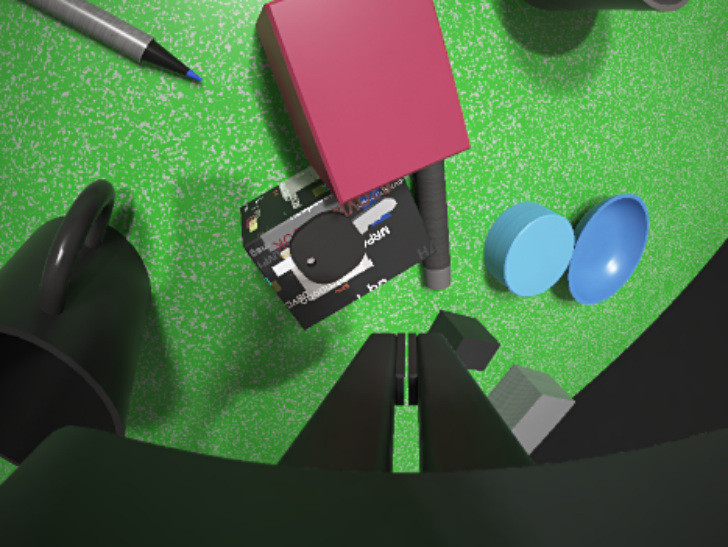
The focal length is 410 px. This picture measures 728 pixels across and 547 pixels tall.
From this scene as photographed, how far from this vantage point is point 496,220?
0.24 meters

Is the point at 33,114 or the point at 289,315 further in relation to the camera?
the point at 289,315

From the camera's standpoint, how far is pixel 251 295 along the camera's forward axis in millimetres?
215

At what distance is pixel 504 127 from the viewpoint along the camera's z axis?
211 mm

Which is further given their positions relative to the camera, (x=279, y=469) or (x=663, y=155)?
(x=663, y=155)

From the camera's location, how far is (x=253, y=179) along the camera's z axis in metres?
0.19

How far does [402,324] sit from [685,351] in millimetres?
515

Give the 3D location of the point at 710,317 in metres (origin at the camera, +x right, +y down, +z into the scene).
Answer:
(0.535, 0.083, 0.485)

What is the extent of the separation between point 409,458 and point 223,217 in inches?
10.09

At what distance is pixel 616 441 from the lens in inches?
18.43

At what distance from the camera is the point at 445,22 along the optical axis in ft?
0.57

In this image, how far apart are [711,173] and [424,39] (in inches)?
14.83

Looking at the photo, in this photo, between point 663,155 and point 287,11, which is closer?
point 287,11

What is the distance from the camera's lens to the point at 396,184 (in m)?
0.16

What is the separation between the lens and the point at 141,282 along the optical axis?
17.7 cm

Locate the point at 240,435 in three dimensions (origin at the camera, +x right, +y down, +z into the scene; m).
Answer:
(-0.085, 0.111, 0.261)

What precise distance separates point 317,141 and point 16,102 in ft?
0.50
